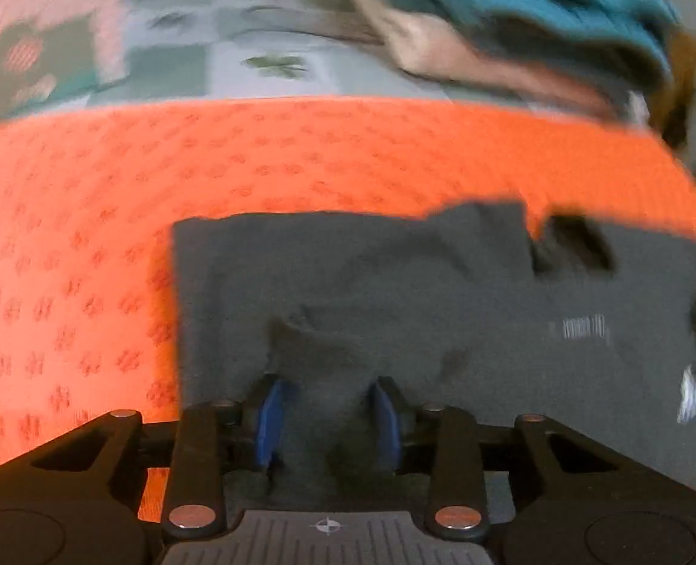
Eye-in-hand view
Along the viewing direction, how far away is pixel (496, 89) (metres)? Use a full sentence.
Pixel (496, 89) sits 0.389 m from the camera.
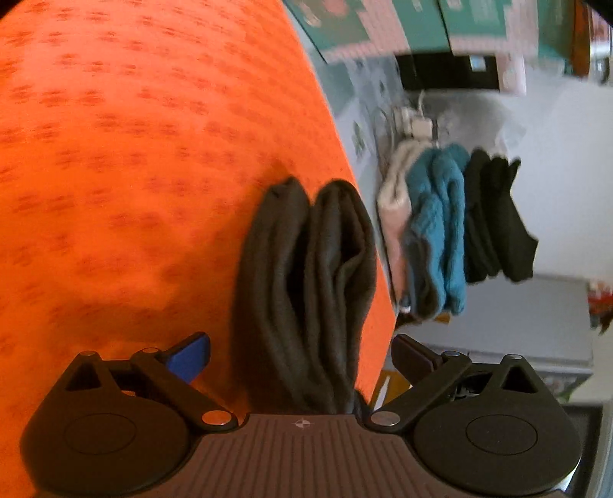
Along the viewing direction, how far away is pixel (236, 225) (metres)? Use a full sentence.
Pixel (236, 225) sits 0.197 m from the camera.
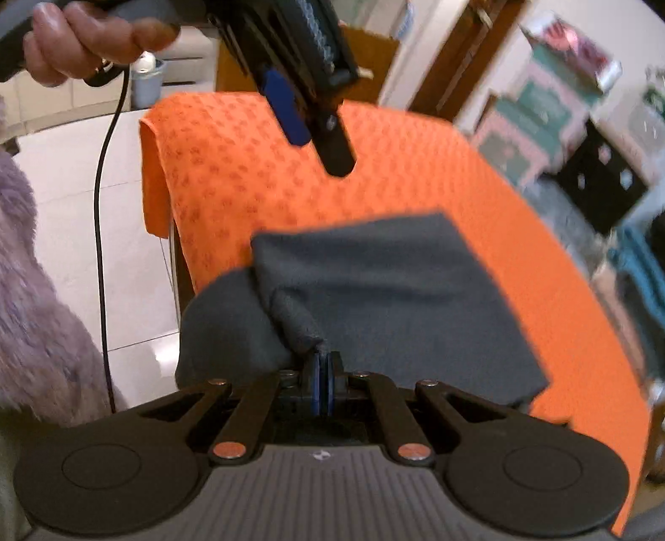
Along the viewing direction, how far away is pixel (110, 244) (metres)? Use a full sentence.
Pixel (110, 244) sits 0.971 m from the camera.
